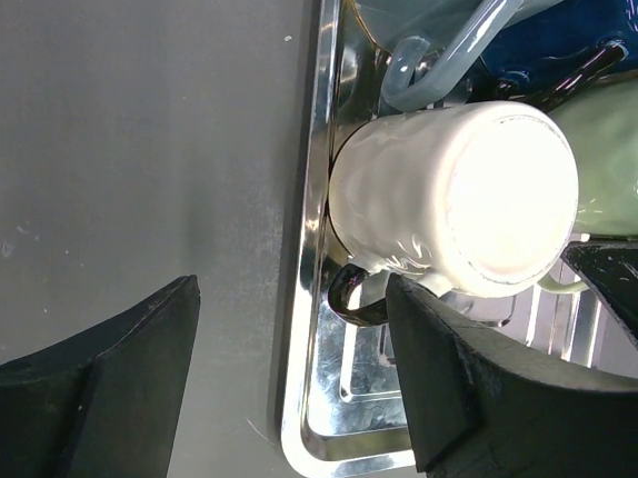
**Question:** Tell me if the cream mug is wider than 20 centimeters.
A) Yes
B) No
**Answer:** B) No

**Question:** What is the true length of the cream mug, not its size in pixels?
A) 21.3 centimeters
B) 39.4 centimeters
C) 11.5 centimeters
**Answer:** C) 11.5 centimeters

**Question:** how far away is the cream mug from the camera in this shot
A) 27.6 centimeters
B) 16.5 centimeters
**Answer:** B) 16.5 centimeters

